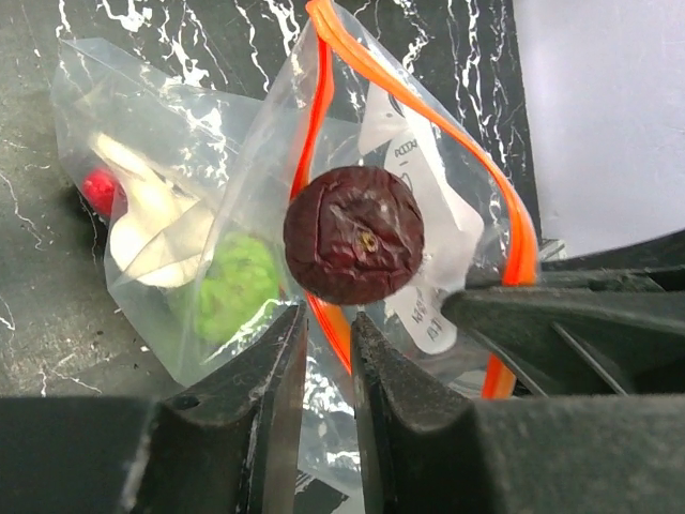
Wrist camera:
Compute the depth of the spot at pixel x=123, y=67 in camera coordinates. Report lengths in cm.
About 30.2 centimeters.
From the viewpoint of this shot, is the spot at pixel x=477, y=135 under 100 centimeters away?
yes
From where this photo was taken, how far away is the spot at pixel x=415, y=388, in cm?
The camera is 8.4 centimeters from the spot at pixel x=415, y=388.
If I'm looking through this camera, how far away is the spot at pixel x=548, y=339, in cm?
I'd say 15.8 centimeters.
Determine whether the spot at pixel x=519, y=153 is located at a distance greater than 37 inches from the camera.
no
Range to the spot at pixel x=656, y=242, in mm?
The camera is 163 millimeters from the spot at pixel x=656, y=242.
